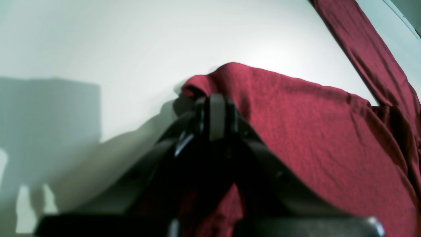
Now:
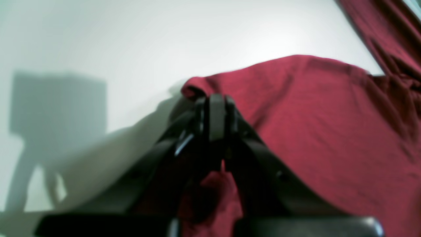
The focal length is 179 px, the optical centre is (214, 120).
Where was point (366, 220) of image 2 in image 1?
on the gripper
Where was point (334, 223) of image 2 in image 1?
on the gripper
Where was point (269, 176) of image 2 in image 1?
on the gripper
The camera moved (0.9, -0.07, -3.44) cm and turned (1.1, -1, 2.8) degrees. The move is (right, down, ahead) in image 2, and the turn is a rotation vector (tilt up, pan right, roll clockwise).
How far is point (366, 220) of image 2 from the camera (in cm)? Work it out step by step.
Same point in image 1: it moves with the camera, so can't triangulate
Depth ~ 4.1 cm
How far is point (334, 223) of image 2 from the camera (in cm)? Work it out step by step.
Same point in image 1: it moves with the camera, so can't triangulate
Depth ~ 4.0 cm
